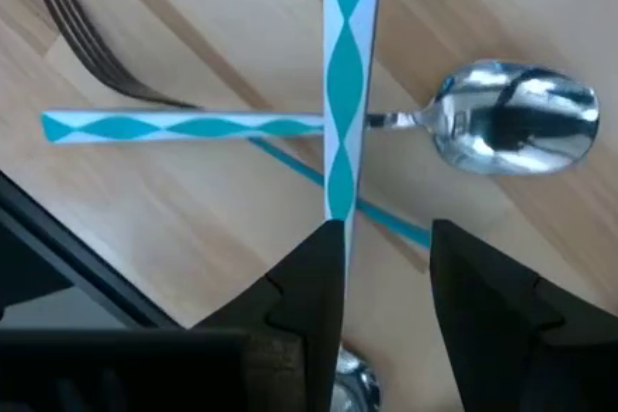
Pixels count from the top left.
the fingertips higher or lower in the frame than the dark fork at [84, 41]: lower
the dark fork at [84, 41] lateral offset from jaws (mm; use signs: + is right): -104
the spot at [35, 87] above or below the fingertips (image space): above
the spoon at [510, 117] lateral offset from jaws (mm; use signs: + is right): 41
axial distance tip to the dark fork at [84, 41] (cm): 6.8
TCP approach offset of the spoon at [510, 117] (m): 0.043
